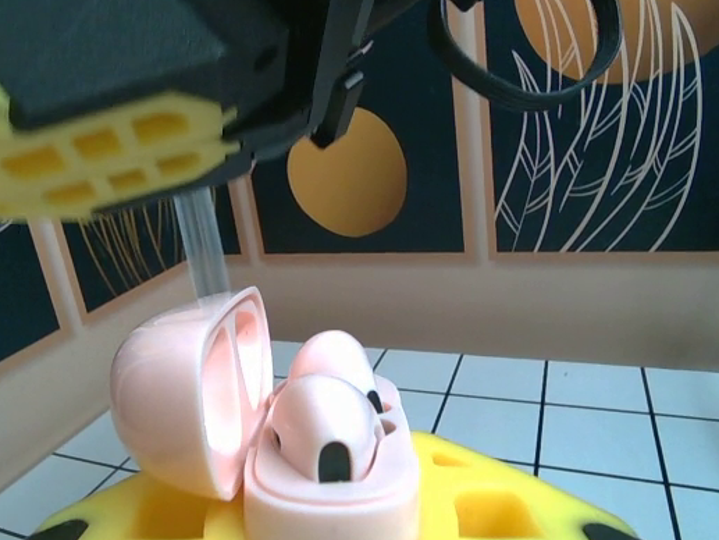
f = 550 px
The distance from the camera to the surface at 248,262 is 86.9 cm.
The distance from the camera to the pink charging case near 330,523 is 5.3 cm.
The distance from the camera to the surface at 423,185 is 72.9 cm.
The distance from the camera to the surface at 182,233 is 84.5 cm.
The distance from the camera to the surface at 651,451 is 50.2 cm.
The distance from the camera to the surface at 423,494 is 6.7 cm.
